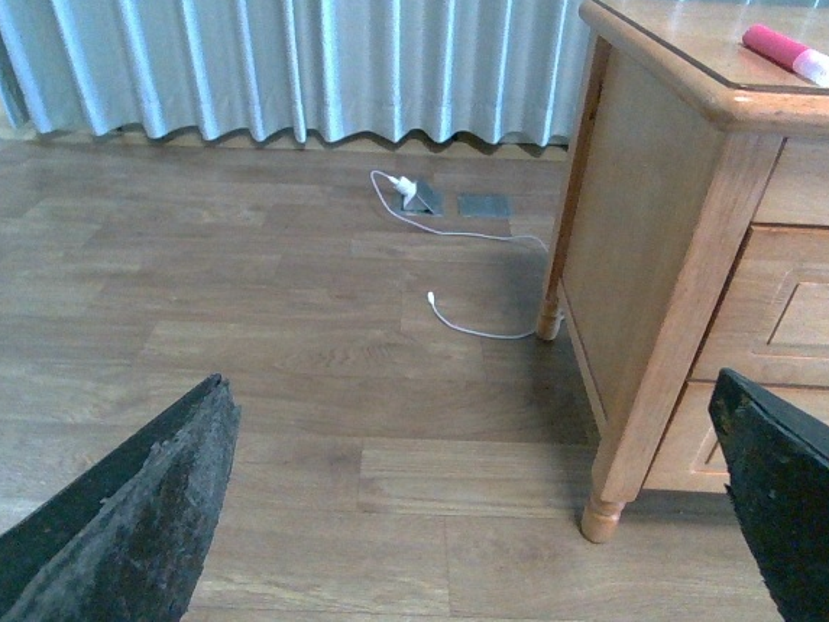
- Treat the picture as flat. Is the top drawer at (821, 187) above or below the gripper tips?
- Above.
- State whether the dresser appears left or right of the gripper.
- Right.
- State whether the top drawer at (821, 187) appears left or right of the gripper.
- Right.
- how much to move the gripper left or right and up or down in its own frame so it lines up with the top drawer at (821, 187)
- Right by 10.7 inches and down by 2.7 inches.
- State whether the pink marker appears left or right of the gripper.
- Right.
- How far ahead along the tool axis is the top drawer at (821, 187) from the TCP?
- 11.6 inches.
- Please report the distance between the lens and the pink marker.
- 14.1 inches.
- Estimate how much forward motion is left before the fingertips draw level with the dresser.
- 11.8 inches.
